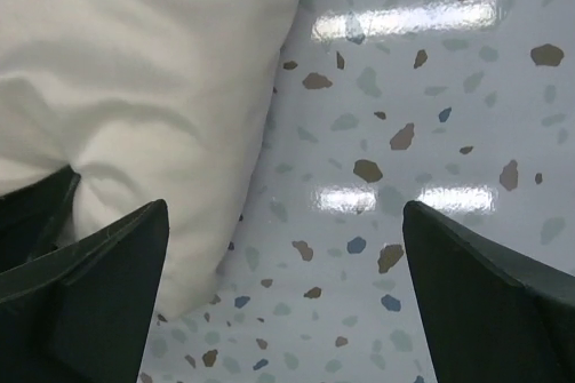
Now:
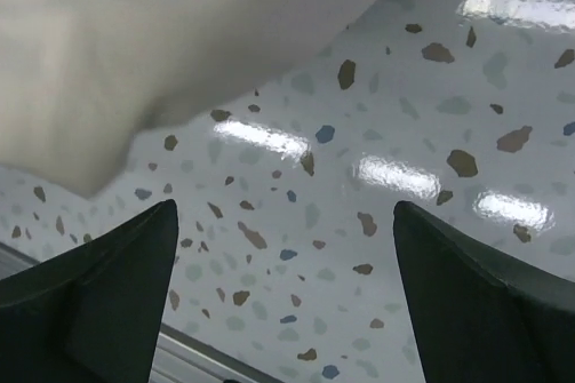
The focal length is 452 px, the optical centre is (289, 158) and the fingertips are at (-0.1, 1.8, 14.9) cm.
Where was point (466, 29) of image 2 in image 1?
[334, 55]
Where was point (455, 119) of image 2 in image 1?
[349, 134]
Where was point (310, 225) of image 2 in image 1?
[254, 267]
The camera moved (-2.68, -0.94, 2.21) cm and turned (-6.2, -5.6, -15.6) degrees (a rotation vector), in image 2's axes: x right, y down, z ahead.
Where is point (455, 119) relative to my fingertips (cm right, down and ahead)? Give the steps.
Match in image 1: (349, 134)
Lens distortion: small
Corrected for the turn = (349, 134) rotated by (6.2, 5.6, 15.6) degrees = (406, 108)
Shift in x = 406 − 455 = -49 px
Pixels from centre = 406 − 289 = 117 px
Depth = (focal length × move right − pixels from centre × move ahead) / shift = (452 × (-2.68) − 117 × 2.21) / (-49) = (-1211.36 − 258.57) / (-49) = -1469.93 / (-49) = 30.0 cm
Right of the camera = (x − centre x) × depth / focal length = (455 − 289) × 30.0 / 452 = 11.0 cm
Down from the camera = (y − centre y) × depth / focal length = (119 − 158) × 30.0 / 452 = -2.6 cm
Offset = (right, down, depth) − fingertips = (11.0, -2.6, 30.0) − (-0.1, 1.8, 14.9) = (11.1, -4.4, 15.1) cm
Between the fingers? no
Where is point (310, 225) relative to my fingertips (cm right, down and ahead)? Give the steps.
Match in image 1: (254, 267)
Lens distortion: small
Corrected for the turn = (254, 267) rotated by (6.2, 5.6, 15.6) degrees = (277, 209)
Shift in x = 277 − 310 = -33 px
Pixels from centre = 277 − 289 = -12 px
Depth = (focal length × move right − pixels from centre × move ahead) / shift = (452 × (-2.68) − (-12) × 2.21) / (-33) = (-1211.36 − (-26.52)) / (-33) = -1184.84 / (-33) = 35.9 cm
Right of the camera = (x − centre x) × depth / focal length = (310 − 289) × 35.9 / 452 = 1.7 cm
Down from the camera = (y − centre y) × depth / focal length = (225 − 158) × 35.9 / 452 = 5.3 cm
Offset = (right, down, depth) − fingertips = (1.7, 5.3, 35.9) − (-0.1, 1.8, 14.9) = (1.8, 3.5, 21.0) cm
Between the fingers? no
